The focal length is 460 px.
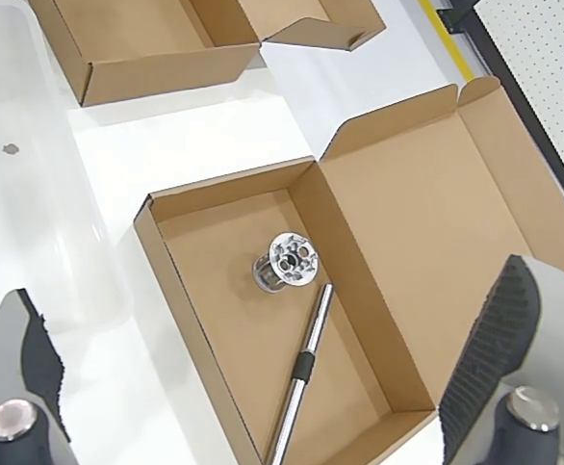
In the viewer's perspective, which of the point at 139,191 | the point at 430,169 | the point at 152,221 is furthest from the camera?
the point at 430,169

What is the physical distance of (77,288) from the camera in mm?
416

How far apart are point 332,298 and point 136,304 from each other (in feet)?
0.688

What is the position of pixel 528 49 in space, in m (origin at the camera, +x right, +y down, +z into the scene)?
(0.939, -0.688, 1.738)

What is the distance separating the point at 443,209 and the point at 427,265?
0.069 metres

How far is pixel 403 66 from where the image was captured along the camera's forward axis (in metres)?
1.583

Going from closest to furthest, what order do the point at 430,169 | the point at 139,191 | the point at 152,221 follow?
the point at 152,221
the point at 139,191
the point at 430,169

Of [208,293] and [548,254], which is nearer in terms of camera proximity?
[208,293]

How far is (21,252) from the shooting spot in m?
0.403

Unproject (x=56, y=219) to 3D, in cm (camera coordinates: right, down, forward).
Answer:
(-21.0, -0.8, 42.6)

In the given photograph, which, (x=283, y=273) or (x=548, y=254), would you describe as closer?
(x=283, y=273)

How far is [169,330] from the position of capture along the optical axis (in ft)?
1.455

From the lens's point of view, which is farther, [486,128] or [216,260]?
[486,128]

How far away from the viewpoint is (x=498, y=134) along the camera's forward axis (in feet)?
1.816

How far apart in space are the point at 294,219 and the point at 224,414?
0.231 m

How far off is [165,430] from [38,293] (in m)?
0.164

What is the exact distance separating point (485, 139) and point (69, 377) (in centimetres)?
51.1

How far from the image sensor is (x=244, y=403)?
448 millimetres

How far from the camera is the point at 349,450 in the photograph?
0.468 metres

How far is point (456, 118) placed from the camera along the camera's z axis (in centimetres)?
55.3

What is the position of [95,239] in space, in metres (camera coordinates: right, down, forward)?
(-0.167, 0.010, 0.411)

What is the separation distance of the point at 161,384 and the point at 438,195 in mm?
357

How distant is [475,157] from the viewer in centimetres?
54.9
